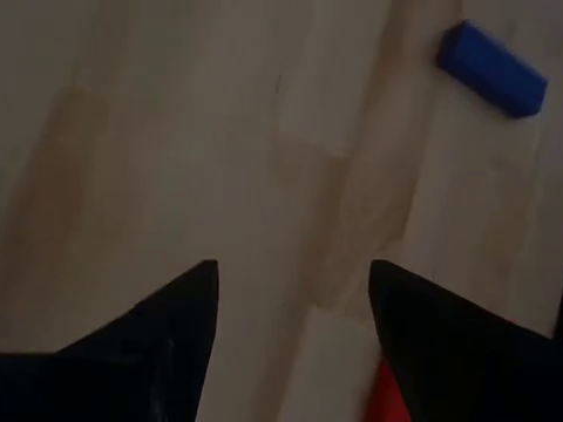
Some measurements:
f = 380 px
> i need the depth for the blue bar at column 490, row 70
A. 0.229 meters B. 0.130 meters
A.
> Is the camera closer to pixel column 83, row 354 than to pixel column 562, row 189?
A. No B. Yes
B.
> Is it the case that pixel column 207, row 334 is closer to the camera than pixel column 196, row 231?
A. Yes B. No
A.
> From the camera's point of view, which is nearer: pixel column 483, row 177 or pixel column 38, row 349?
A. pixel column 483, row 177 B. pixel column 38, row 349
B.
